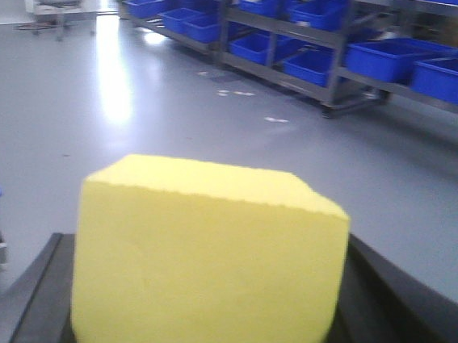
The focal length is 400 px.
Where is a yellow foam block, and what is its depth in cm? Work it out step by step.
Location: (205, 259)
Opposite edges: (75, 253), (341, 271)
Size in the image = √((341 − 75)² + (271 − 253)²) = 267 px
True size ≈ 5.2 cm
Distance = focal length × true size / size in the image = 400 × 5.2 / 267 = 7.8 cm
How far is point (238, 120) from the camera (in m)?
2.786
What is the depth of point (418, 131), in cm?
272.0
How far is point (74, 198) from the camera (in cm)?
188.0
